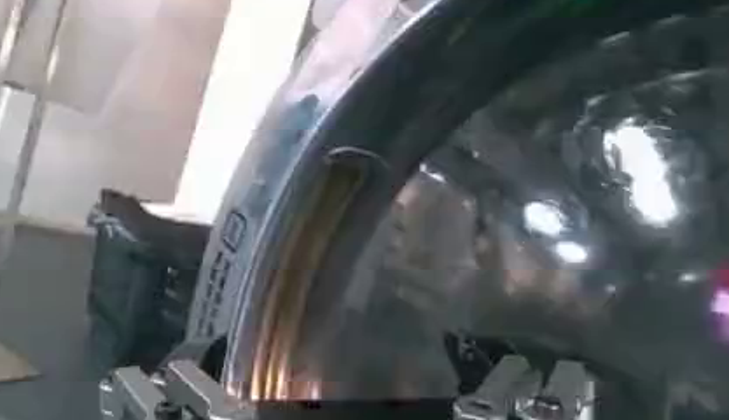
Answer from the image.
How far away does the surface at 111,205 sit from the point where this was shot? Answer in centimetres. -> 173.3
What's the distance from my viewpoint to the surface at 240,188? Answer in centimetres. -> 34.1
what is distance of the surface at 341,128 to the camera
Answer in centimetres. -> 31.0
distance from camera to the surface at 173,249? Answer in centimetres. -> 160.4
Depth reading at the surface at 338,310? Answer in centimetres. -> 36.7
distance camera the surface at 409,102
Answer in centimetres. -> 31.5
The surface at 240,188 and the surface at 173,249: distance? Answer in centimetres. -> 135.3
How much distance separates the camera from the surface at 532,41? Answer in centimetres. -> 29.6
